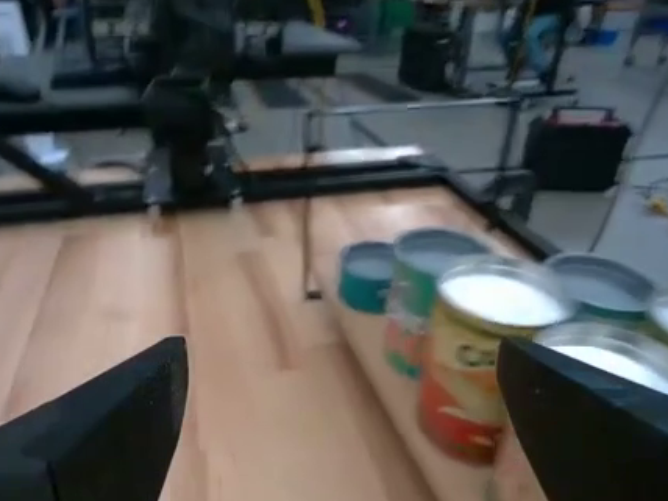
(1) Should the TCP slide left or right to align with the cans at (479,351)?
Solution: right
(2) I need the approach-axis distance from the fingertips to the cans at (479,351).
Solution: 12.5 cm
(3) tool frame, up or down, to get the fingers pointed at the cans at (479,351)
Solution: down
